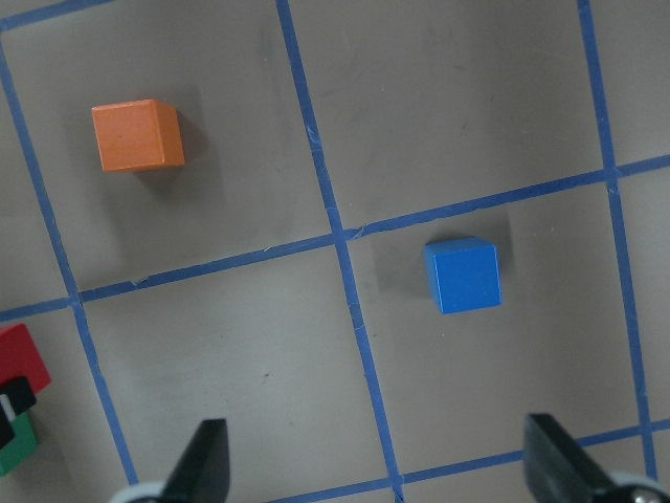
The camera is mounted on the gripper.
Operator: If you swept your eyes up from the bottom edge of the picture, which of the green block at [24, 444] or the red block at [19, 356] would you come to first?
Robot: The green block
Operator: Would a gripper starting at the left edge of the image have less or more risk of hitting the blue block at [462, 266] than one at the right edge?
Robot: Less
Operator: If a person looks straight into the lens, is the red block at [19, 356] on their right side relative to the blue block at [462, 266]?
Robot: Yes
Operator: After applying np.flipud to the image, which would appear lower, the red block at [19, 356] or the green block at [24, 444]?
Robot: The red block
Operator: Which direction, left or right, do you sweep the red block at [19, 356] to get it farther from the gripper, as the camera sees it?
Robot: Left
